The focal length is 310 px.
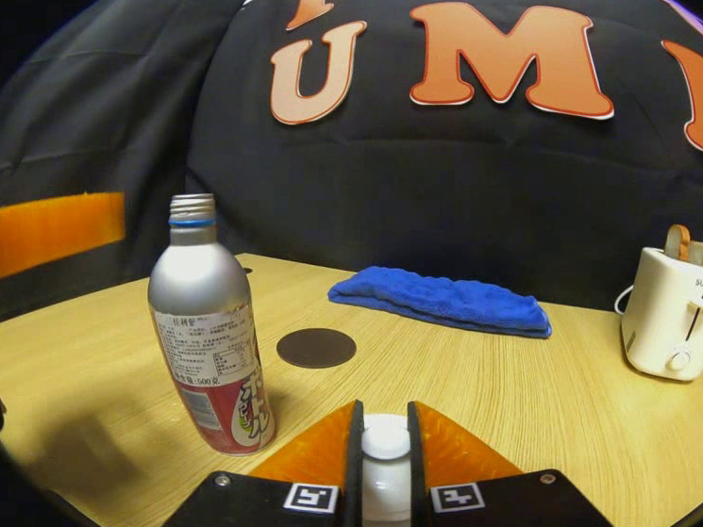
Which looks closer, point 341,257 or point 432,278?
point 432,278

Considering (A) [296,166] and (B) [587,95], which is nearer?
(B) [587,95]

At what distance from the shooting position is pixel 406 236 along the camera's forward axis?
0.59 metres

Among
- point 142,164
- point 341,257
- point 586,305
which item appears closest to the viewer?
point 586,305

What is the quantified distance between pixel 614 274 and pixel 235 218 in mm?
970

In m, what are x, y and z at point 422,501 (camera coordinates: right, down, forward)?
(0.019, 0.081, 0.062)

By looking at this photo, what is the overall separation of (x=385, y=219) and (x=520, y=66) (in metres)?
0.45

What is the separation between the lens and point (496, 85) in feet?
1.33

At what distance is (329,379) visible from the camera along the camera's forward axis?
0.29 m

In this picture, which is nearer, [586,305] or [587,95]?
[587,95]

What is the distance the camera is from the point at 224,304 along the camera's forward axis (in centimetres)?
14.5

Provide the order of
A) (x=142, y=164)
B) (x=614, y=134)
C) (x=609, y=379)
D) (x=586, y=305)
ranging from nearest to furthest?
(x=609, y=379)
(x=614, y=134)
(x=586, y=305)
(x=142, y=164)

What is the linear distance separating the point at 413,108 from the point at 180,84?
0.92m

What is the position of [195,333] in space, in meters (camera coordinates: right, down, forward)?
(-0.082, 0.040, 0.139)

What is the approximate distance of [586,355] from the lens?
0.29 metres

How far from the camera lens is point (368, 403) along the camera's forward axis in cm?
25.3

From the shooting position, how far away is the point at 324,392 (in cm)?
27.0

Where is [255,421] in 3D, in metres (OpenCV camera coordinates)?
(-0.070, 0.122, 0.175)

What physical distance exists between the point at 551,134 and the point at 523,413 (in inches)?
18.67

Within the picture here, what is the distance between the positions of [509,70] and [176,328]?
0.62 metres

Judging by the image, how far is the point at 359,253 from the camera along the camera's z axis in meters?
0.66

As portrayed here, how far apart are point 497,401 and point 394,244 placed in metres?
0.42

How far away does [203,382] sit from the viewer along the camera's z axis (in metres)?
0.15
